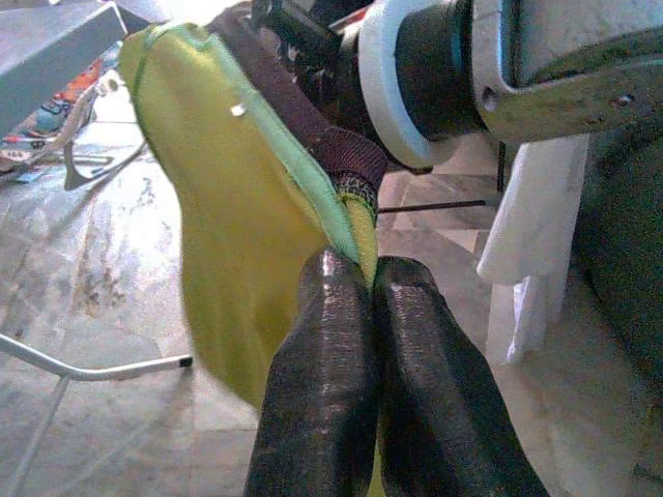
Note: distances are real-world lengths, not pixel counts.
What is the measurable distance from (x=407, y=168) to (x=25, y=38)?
0.474 meters

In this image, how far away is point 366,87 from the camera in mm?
144

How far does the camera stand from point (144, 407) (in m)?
0.886

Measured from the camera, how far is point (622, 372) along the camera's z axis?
888 mm

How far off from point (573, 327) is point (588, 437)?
0.245 metres

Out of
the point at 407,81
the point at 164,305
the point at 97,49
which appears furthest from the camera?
the point at 164,305

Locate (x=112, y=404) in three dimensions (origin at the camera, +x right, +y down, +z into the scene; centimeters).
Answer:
(-48.0, 34.1, 89.6)

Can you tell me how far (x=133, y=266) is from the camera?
1205 mm

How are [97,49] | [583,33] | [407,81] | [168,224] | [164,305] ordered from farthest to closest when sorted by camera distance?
[168,224]
[164,305]
[97,49]
[407,81]
[583,33]

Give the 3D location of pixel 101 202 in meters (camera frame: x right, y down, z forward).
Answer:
(-0.814, -0.148, 1.449)

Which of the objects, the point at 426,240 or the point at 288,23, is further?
the point at 426,240

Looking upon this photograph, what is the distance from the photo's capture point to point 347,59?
148mm

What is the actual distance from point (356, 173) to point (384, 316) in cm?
4.7

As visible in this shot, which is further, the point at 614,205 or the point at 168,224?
the point at 168,224

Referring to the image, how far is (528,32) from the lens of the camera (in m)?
0.120

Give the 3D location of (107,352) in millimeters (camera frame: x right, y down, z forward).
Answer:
(-542, 254, 990)

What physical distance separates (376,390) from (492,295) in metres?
1.063

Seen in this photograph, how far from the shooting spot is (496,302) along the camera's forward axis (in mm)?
1029

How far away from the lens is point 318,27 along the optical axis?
6.01 inches

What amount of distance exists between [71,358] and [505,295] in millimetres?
1052

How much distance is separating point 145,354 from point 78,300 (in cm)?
30.0

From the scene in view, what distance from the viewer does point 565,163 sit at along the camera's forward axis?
59.5cm

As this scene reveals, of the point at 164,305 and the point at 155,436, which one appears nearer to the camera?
the point at 155,436
